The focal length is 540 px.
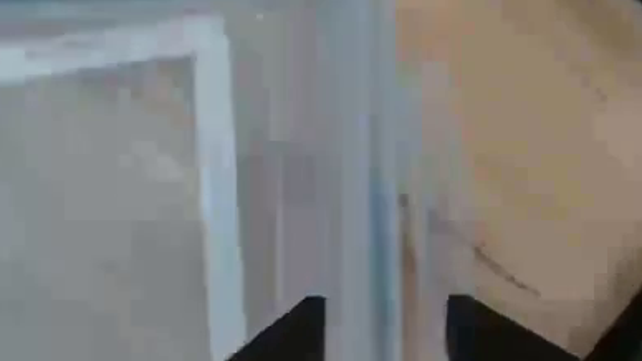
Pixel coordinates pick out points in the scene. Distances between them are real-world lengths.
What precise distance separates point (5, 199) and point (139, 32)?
8.2 cm

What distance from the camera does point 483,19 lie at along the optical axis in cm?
22.8

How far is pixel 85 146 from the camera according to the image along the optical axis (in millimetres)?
211

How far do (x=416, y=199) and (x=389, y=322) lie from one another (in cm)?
5.2

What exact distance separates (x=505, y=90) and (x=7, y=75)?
198 millimetres

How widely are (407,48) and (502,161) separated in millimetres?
62

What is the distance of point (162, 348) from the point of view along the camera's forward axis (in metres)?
0.209

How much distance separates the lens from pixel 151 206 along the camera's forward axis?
0.212 meters

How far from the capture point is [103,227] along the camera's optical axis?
0.210 meters

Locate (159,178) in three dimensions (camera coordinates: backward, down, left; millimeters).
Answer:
(-213, -1, 63)

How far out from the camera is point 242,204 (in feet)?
0.706

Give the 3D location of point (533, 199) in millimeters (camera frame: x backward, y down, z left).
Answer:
(-227, 8, -92)

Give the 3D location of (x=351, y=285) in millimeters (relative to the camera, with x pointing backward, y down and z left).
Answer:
(-217, 44, -13)

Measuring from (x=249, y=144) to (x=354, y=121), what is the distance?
0.044 meters

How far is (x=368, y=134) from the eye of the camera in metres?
0.221

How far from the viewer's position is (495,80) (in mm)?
227

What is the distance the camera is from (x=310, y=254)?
0.217 meters

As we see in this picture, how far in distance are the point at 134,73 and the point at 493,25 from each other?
0.485 ft
